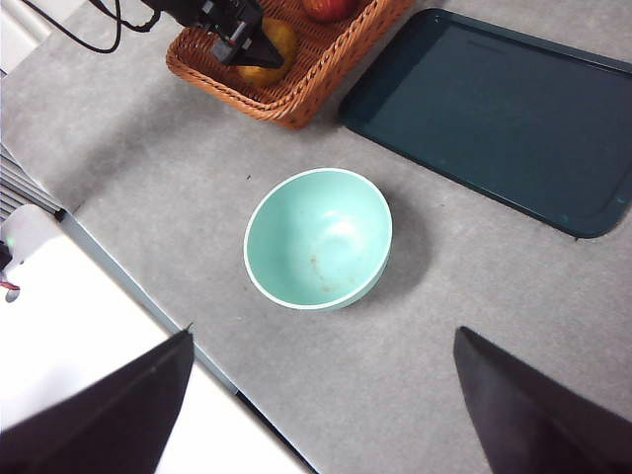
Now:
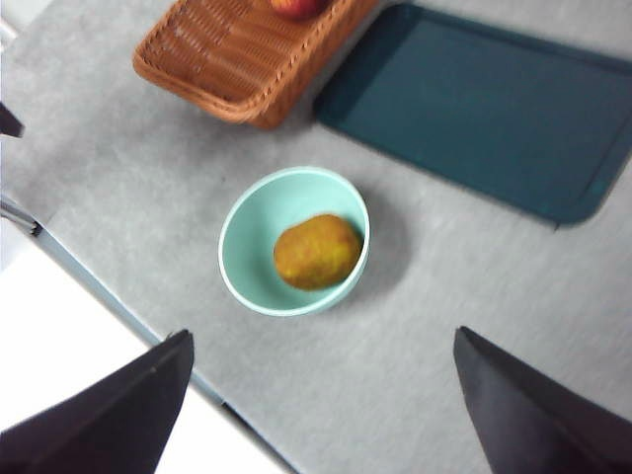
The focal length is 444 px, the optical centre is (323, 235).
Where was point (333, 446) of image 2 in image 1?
[346, 442]
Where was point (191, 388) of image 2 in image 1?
[209, 378]
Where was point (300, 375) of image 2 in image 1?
[316, 371]
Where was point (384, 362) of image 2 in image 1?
[400, 363]
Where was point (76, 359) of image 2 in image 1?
[99, 345]
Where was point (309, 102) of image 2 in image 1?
[336, 103]
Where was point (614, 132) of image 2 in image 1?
out of view
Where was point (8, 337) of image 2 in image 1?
[34, 320]
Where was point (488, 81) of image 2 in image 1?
[514, 90]
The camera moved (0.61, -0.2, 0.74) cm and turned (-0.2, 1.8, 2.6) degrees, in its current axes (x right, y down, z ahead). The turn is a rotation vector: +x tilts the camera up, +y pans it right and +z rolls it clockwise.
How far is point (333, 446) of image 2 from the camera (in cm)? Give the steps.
Same point in image 1: (346, 442)
Lens distortion: small
Corrected for the turn = (346, 442) rotated by (0.2, -1.8, -2.6) degrees = (341, 439)
Parallax in x = 341 - 333 = 8 px, too small to triangulate
Depth by eye: about 32.0 cm
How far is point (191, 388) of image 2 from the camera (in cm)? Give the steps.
Same point in image 1: (209, 378)
Lens distortion: small
Corrected for the turn = (209, 378) rotated by (0.2, -1.8, -2.6) degrees = (201, 383)
Parallax in x = 201 - 191 = 10 px
Pixels from centre = 201 - 323 = -122 px
Depth = (focal length * move right - pixels from centre * move ahead) / parallax = (444 * 0.61 - (-122) * 0.74) / 10 = (270.84 - (-90.28)) / 10 = 361.12 / 10 = 36.1 cm
